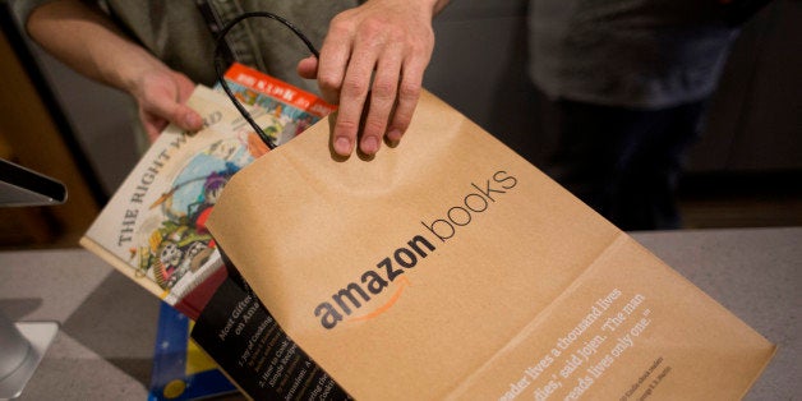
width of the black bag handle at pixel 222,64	0.110 meters.
